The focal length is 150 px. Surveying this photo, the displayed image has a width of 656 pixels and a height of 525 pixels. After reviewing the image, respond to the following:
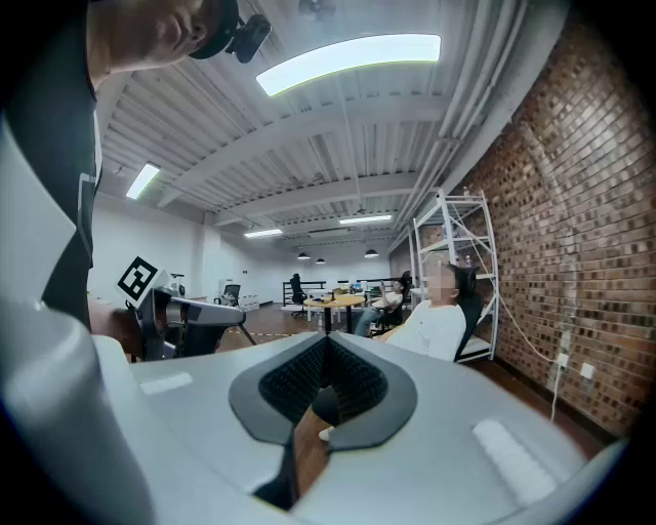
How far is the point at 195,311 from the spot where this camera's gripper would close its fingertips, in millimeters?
180

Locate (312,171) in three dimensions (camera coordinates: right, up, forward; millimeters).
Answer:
(-304, 1570, 2579)

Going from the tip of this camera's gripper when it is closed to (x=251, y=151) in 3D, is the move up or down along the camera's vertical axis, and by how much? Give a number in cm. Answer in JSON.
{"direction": "up", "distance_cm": 151.8}

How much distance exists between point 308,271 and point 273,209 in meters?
2.030

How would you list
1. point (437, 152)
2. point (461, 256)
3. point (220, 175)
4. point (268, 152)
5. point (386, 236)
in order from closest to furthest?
point (437, 152)
point (461, 256)
point (268, 152)
point (220, 175)
point (386, 236)

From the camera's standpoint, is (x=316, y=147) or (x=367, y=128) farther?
(x=316, y=147)

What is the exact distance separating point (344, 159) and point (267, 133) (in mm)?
1264

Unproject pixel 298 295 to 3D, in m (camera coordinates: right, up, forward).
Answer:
(-0.751, -0.928, 3.762)

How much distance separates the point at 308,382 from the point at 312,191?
3251mm

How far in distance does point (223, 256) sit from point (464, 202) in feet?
17.372

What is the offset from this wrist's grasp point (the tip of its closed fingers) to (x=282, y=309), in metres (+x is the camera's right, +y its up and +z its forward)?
(-1.256, -1.320, 3.893)

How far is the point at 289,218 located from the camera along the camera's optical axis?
4.321 metres

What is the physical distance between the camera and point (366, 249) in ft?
13.944

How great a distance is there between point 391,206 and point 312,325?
3450 millimetres

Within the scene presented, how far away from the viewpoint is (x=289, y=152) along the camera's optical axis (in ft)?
6.798

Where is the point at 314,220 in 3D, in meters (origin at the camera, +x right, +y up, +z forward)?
(-0.421, 1.073, 4.325)

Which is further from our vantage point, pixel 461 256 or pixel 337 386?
pixel 461 256

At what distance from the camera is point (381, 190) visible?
2.664 meters

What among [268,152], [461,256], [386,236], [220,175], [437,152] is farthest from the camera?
[386,236]

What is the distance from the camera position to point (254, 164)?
2.246 metres

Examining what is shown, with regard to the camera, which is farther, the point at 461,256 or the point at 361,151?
the point at 361,151

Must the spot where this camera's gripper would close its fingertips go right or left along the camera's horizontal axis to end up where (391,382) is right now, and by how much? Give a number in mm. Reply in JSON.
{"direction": "right", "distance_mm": 32}

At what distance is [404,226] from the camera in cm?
406.8

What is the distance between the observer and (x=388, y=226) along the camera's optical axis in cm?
410.6

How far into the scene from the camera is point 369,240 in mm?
4244

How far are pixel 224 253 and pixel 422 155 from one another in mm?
5192

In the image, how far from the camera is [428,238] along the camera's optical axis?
289.6 cm
